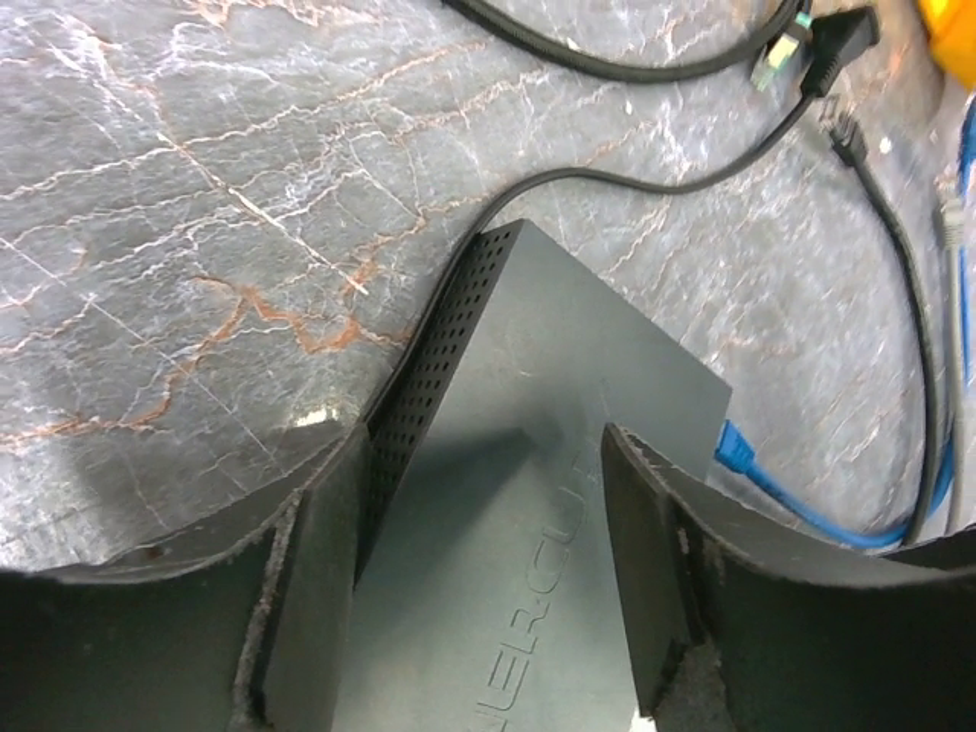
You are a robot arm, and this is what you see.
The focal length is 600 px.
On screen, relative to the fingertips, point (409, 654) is lower.
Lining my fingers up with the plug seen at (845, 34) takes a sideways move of 15.5 cm to the right.
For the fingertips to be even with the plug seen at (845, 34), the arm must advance 19.7 cm.
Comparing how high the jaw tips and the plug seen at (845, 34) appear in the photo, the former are lower.
